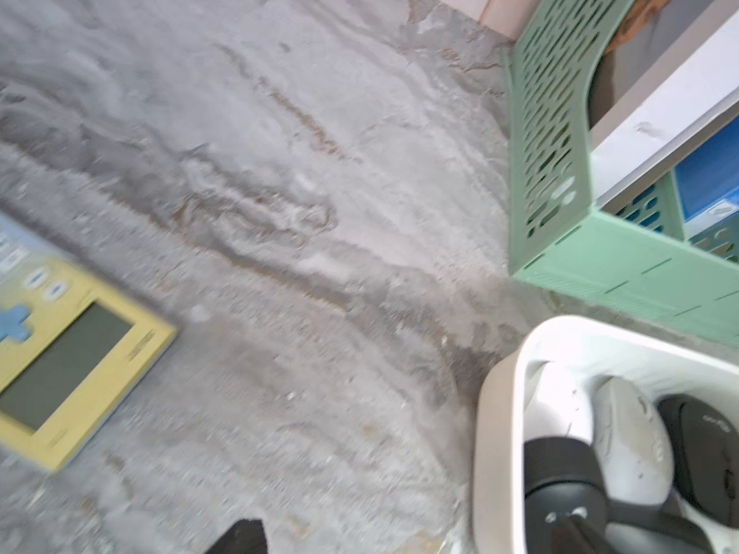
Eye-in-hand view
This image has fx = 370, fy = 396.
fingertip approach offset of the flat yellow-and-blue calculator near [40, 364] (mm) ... 86
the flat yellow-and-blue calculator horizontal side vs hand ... left
